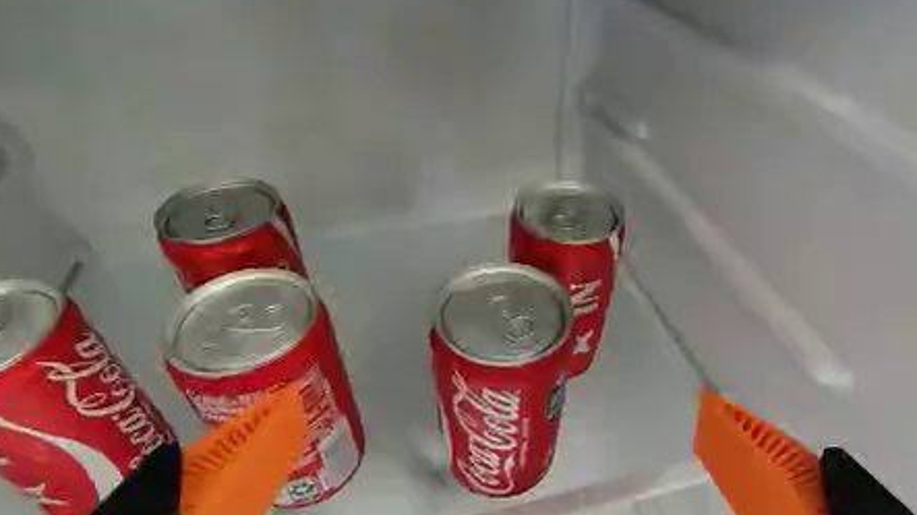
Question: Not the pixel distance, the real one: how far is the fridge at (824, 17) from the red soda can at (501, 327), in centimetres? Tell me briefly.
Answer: From the fridge at (824, 17) to the red soda can at (501, 327) it is 16.3 centimetres.

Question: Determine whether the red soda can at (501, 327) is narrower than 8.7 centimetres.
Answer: Yes

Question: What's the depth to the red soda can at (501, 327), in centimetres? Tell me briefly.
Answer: Measured from the camera, the red soda can at (501, 327) is 18.0 centimetres away.

